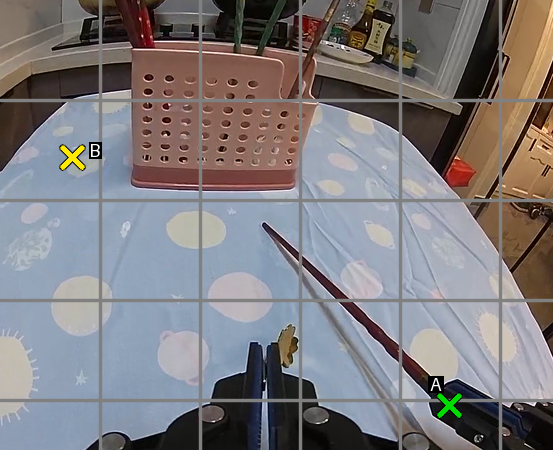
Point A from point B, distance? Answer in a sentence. It's about 440 millimetres.
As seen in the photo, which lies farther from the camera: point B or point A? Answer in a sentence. Point B is deeper.
